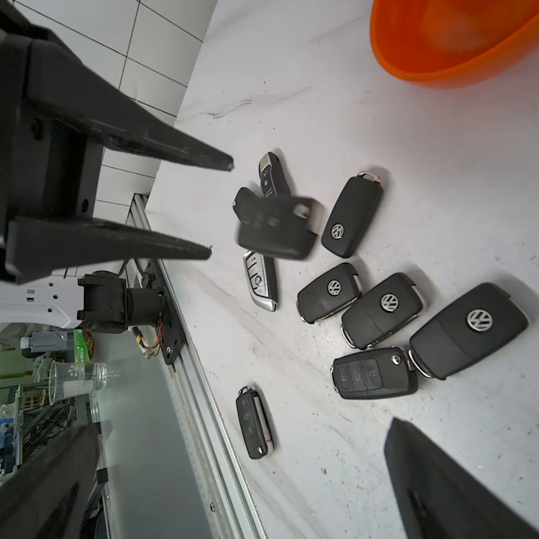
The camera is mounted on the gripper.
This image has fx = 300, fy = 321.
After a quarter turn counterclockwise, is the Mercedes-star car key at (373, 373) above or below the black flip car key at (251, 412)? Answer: Above.
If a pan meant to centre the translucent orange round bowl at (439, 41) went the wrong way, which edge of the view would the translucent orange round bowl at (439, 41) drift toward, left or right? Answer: Right.
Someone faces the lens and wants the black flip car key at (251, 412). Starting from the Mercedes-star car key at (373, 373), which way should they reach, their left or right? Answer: Right.
